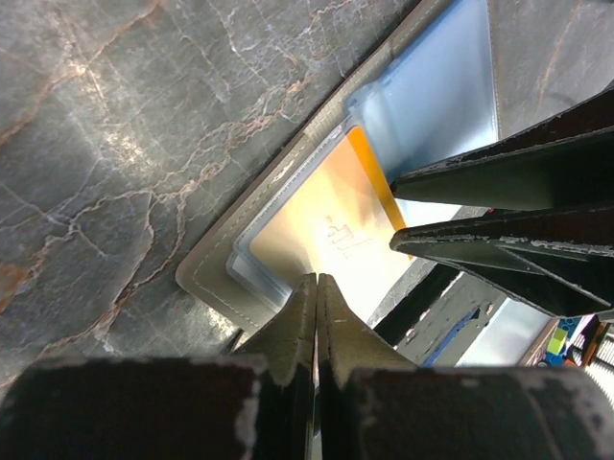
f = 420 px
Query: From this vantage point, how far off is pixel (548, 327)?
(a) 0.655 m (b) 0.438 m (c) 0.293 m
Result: (a) 0.655 m
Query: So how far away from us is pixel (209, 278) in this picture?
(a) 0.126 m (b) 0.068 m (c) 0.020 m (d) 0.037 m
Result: (a) 0.126 m
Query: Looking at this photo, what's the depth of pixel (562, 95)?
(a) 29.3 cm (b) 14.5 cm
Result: (a) 29.3 cm
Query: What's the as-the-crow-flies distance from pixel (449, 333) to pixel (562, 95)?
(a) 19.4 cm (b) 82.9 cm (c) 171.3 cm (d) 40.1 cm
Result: (a) 19.4 cm
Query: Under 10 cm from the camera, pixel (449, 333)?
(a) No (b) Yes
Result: (a) No
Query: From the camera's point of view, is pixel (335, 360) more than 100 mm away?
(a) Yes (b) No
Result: (b) No
